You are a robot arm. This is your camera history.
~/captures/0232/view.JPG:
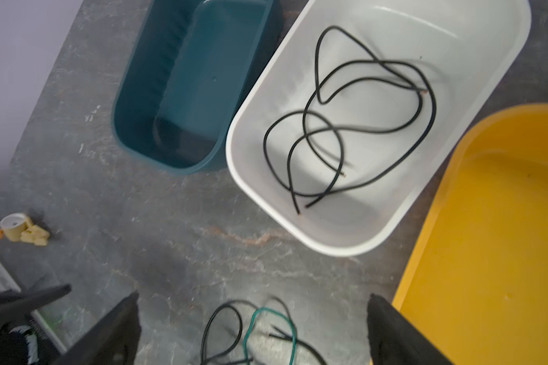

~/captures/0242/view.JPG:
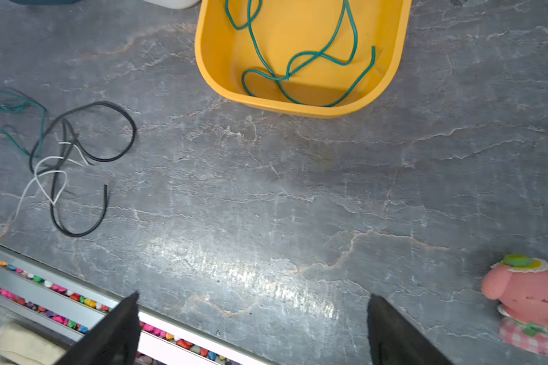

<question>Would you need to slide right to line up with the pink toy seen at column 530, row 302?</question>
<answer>Yep.</answer>
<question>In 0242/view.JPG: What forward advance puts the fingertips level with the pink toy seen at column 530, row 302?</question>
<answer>2.5 inches.</answer>
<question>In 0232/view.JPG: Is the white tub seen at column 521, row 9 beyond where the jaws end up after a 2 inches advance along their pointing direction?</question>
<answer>Yep.</answer>
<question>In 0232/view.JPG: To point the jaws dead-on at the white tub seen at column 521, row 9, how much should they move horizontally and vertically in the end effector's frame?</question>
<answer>Right: 7.7 inches / up: 3.6 inches.</answer>
